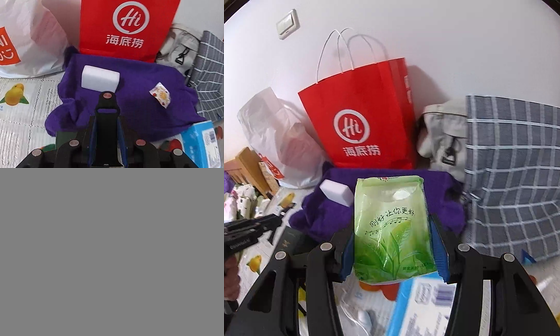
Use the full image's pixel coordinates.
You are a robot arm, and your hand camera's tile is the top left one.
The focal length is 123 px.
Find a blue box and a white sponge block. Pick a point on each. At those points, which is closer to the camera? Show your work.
Blue box: at (202, 147), depth ≈ 18.4 cm
White sponge block: at (100, 81), depth ≈ 27.0 cm
Comparison: 18.4 < 27.0
Answer: blue box
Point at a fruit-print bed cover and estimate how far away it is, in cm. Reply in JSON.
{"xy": [14, 121], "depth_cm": 20.9}
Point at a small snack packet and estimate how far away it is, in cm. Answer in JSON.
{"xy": [160, 94], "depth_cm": 31.0}
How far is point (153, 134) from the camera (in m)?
0.218
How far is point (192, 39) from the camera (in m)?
0.294
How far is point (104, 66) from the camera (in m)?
0.325
